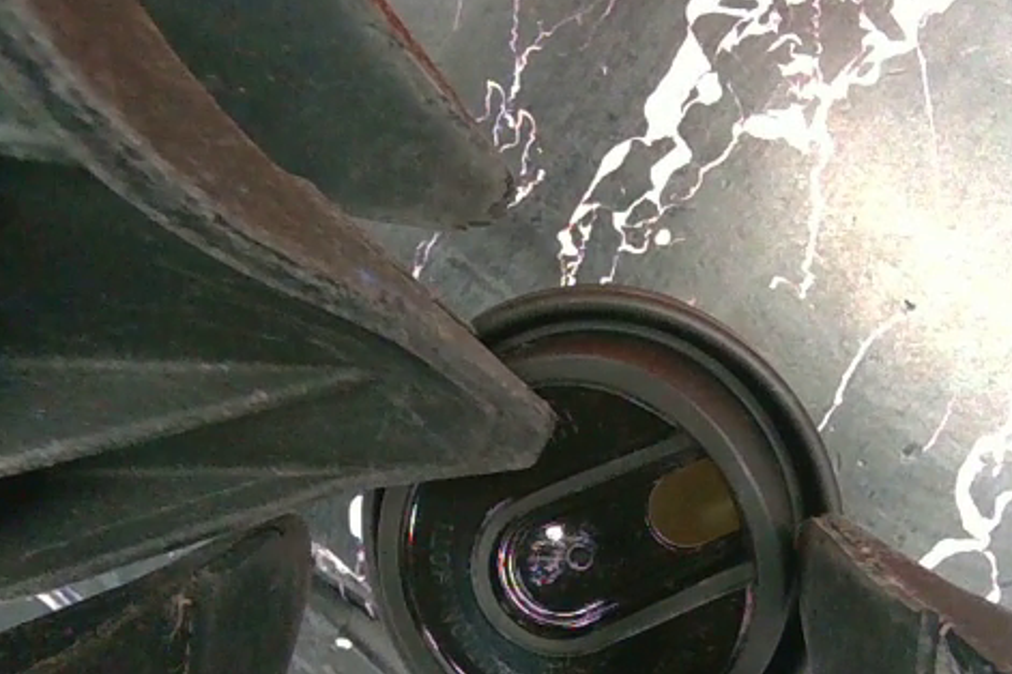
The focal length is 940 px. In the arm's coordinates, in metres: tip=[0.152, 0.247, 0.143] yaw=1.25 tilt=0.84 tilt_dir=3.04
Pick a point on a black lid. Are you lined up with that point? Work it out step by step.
Black lid: at (628, 606)
Where the gripper would land, going straight down: (552, 527)
Error right in the image ≈ 0.012 m
Error up in the image ≈ -0.013 m
Image right, in the arm's axes = (cos(yaw), sin(yaw)) = (cos(1.25), sin(1.25)) = (0.315, 0.949)
Image up, in the arm's axes = (-sin(yaw), cos(yaw)) = (-0.949, 0.315)
Move = error right * image right + error up * image up = 0.012 * (0.315, 0.949) + (-0.013) * (-0.949, 0.315) = (0.016, 0.007) m
Target = tip + move = (0.152, 0.247) + (0.016, 0.007) = (0.168, 0.254) m
Distance to move = sqrt(0.016^2 + 0.007^2) = 0.017 m
Lined up (within 0.02 m)? 0.017 < 0.02, so yes
